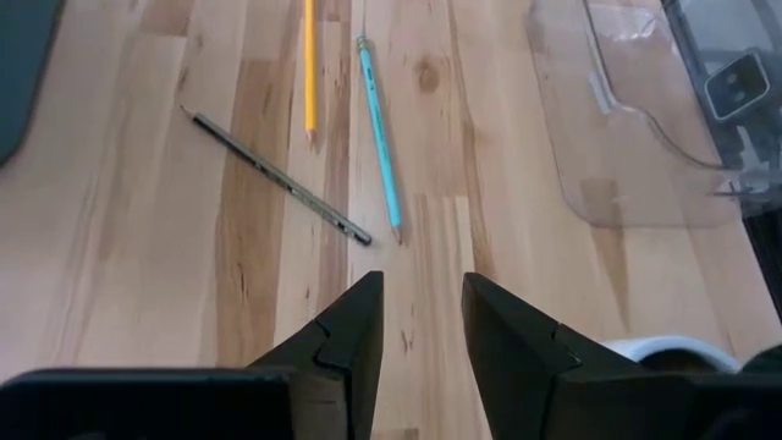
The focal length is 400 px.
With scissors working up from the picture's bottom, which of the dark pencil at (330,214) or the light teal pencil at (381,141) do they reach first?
the dark pencil

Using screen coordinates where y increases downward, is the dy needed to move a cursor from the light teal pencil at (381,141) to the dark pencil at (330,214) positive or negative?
positive

